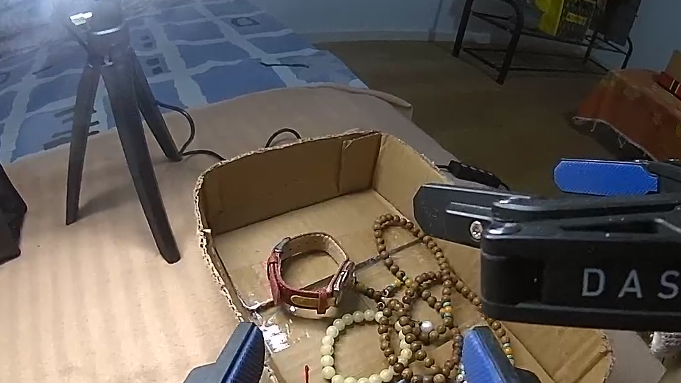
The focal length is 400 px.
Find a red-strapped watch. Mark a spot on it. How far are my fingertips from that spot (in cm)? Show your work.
Where the fingertips would meet: at (359, 333), depth ~ 13.1 cm
Red-strapped watch: at (321, 299), depth ~ 24.6 cm
Ahead = object depth - fingertip depth = 24.6 - 13.1 = 11.5 cm
Right of the fingertips ~ -2.4 cm
Down from the fingertips ~ 0.8 cm
Total distance = sqrt(ahead**2 + right**2 + down**2) = sqrt(11.5**2 + (-2.4)**2 + 0.8**2) = 11.8 cm
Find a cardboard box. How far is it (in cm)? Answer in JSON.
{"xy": [332, 184], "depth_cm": 34.0}
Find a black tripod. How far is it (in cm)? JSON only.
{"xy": [112, 60], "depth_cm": 21.3}
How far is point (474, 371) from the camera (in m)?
0.105
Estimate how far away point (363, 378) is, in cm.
22.4
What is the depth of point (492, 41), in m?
2.063
